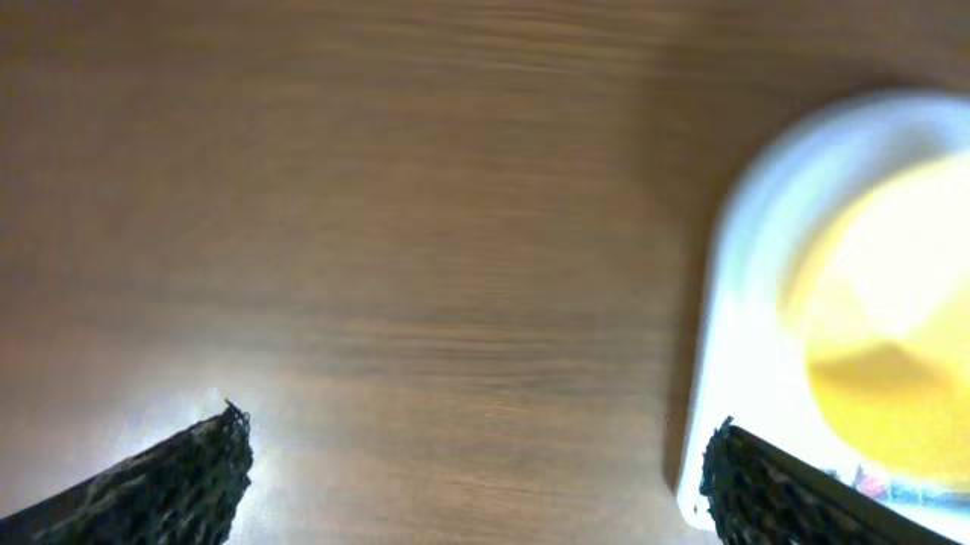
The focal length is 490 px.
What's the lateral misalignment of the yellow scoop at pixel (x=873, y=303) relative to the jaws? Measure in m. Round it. I'd say 0.17 meters to the right.
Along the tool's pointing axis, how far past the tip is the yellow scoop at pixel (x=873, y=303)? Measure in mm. About 115 millimeters, forward only.
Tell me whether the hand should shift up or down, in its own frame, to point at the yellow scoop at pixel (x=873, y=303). You'd move down.
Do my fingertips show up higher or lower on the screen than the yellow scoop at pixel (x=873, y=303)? In the picture, the fingertips appear lower than the yellow scoop at pixel (x=873, y=303).
